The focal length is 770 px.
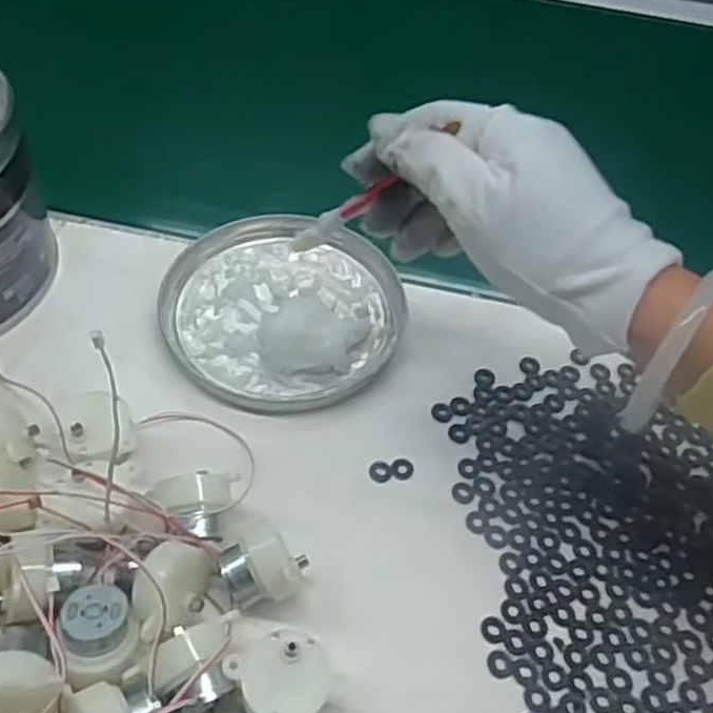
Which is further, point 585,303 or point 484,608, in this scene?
point 484,608

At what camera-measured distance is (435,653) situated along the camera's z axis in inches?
12.70

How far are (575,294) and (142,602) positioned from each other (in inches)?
7.89

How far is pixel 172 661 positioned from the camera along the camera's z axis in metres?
0.28

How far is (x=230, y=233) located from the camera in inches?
17.59

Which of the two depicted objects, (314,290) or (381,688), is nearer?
(381,688)

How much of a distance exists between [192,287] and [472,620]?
0.22m

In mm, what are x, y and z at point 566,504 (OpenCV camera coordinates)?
(98, 68, 366)

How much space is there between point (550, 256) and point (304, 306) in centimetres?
15.1

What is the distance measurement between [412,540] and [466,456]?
0.167ft

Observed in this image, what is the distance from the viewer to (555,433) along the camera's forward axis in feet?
1.28

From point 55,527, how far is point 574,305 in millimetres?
221

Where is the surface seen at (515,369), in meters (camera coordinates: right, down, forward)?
(0.085, 0.006, 0.412)

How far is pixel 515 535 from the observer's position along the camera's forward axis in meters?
0.35

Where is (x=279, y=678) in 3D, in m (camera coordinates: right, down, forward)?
(-0.028, 0.115, 0.286)

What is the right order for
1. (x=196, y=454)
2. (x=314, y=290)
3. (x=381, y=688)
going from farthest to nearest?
(x=314, y=290) > (x=196, y=454) > (x=381, y=688)

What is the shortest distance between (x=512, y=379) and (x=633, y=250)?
0.441 feet

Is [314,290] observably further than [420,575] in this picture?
Yes

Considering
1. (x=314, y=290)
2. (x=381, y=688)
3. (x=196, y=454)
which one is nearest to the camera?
(x=381, y=688)

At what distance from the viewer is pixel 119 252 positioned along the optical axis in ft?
1.44

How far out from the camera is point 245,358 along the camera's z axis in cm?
40.2

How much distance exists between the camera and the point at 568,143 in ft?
0.98

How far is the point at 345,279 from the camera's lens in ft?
1.44
